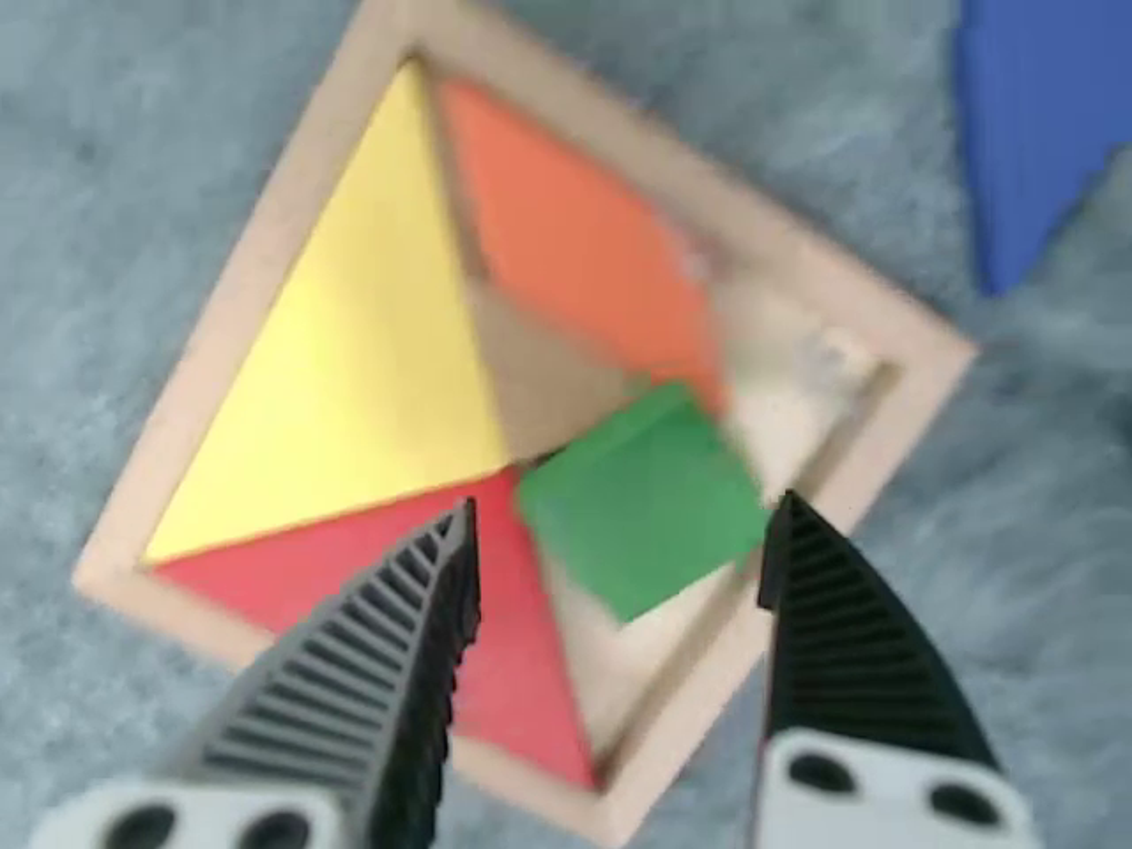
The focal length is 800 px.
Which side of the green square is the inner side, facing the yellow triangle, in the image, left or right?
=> left
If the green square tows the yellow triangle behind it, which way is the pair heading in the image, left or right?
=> right
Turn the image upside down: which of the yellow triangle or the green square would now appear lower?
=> the yellow triangle
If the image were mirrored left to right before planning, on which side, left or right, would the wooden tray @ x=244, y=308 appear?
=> right
